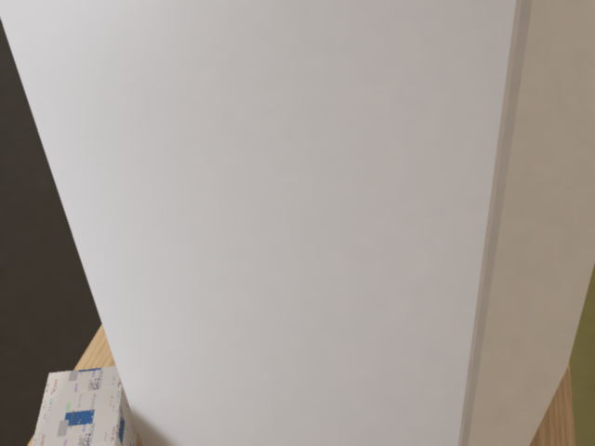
the point at (162,432) camera distance (centimetres): 61.9
larger camera distance the point at (138,196) or the point at (395,182): point at (138,196)
far object the point at (205,417) vs the point at (462,177): point at (205,417)
the point at (304,403) depth value (centimetres): 45.2
the point at (155,429) depth (centimetres): 62.4
the point at (395,182)–the point at (138,196) distance (centimetres): 18.6
line length the point at (162,432) to the point at (304,403) (centimetres): 21.7
